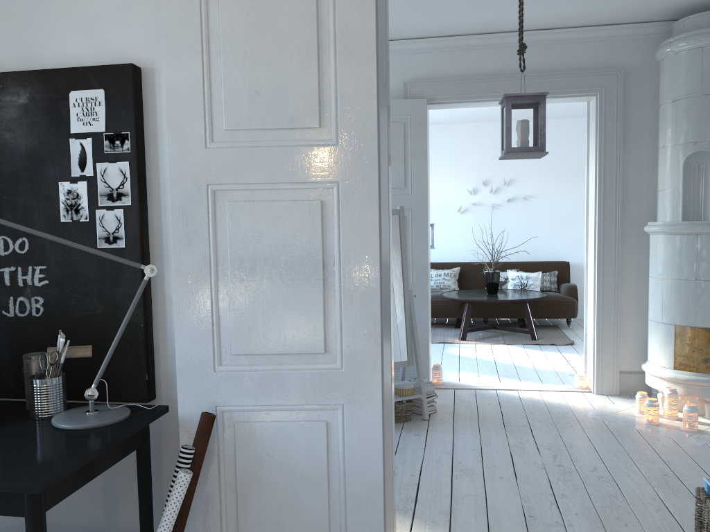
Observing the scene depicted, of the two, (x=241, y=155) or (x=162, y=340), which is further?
(x=162, y=340)

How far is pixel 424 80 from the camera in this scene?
486cm

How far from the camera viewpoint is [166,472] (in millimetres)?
2228

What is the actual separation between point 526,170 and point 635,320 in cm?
428

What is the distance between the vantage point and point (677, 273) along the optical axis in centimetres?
422

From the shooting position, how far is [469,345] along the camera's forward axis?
273 inches

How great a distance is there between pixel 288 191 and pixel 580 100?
12.2 ft

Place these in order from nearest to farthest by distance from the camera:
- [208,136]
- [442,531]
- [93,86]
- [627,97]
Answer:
1. [208,136]
2. [93,86]
3. [442,531]
4. [627,97]

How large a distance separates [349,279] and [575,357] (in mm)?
4885

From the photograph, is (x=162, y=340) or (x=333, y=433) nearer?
(x=333, y=433)

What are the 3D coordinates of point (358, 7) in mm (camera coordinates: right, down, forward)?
(10, -832, 1898)

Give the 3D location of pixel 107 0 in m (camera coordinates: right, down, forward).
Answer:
(-0.86, -0.96, 2.12)

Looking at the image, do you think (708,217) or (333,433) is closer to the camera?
(333,433)

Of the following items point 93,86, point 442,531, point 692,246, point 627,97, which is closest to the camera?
point 93,86

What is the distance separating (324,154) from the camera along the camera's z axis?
1936mm

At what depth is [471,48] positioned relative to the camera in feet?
15.8

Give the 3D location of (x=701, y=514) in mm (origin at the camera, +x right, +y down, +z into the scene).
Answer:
(1404, 962, 2492)

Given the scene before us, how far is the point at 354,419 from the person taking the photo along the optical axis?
2.00 m

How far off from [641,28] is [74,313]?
172 inches

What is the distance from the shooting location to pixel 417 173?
4.88 meters

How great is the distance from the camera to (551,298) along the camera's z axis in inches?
308

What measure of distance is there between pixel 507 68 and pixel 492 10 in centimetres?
67

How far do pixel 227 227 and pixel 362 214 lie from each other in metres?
0.43
